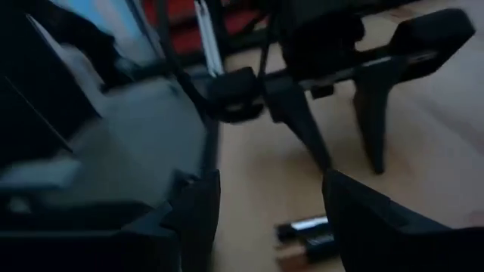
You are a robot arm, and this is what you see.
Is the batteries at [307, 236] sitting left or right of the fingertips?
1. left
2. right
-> 2.
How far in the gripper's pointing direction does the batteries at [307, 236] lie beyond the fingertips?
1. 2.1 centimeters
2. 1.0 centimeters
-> 1.
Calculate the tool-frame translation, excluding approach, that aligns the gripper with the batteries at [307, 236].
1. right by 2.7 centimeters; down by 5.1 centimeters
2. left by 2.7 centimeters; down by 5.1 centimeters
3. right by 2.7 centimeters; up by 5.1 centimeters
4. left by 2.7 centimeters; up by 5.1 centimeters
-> 1.
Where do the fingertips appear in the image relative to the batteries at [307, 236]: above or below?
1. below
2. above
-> 2.
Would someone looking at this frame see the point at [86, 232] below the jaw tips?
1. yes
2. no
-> 1.
